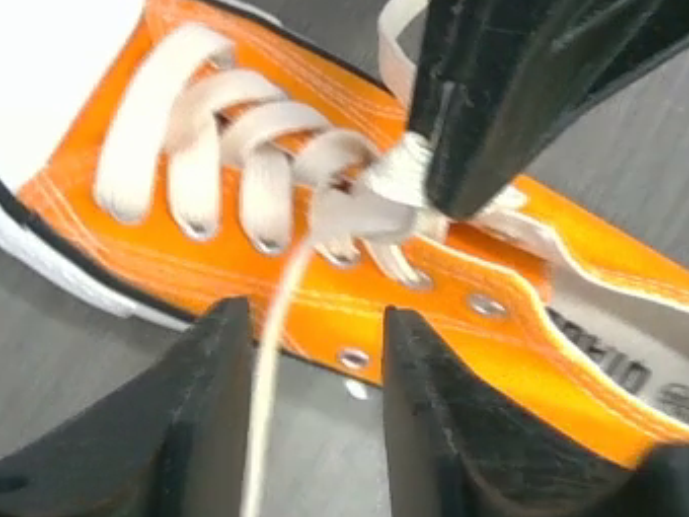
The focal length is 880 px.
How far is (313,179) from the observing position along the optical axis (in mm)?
198

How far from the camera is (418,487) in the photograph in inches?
3.50

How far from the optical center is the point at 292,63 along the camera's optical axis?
22.5 centimetres

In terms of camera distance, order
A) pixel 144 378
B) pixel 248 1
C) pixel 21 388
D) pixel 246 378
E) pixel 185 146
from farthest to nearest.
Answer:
pixel 248 1 → pixel 21 388 → pixel 185 146 → pixel 246 378 → pixel 144 378

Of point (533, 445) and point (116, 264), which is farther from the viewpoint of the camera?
point (116, 264)

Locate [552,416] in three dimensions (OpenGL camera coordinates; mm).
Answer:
(48, -37, -206)

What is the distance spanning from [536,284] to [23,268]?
0.449 ft

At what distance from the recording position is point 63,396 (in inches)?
9.22

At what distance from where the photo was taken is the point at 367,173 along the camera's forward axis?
0.520 ft

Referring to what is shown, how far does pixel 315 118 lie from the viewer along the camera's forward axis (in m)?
0.210

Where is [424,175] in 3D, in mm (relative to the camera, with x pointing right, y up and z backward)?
(14, 14, -152)

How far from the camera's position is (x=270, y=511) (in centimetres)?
24.0

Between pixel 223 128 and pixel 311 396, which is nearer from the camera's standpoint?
pixel 223 128

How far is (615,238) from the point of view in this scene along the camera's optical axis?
0.224 meters

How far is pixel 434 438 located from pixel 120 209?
125 millimetres

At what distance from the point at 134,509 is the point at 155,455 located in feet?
0.063

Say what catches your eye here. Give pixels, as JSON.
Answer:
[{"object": "white laces", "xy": [167, 122]}]

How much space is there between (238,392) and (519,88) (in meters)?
0.062
